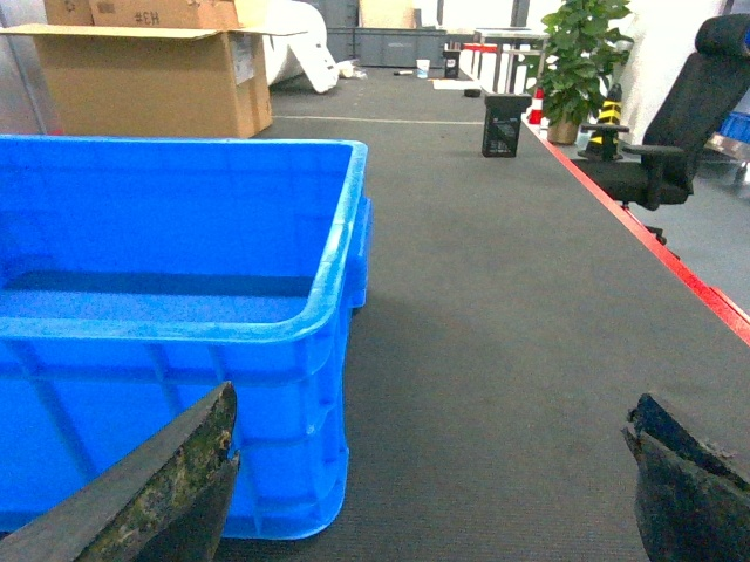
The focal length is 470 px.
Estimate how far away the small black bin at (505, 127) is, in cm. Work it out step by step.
Actual size ~ 13.3 cm
Edges: (504, 157), (507, 95)
Apparent size = sqrt((507 - 504)**2 + (157 - 95)**2) = 62 px
Depth = focal length * actual size / apparent size = 470 * 13.3 / 62 = 100.8 cm
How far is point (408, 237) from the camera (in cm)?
70.9
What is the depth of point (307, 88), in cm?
193.8
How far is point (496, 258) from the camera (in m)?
0.652
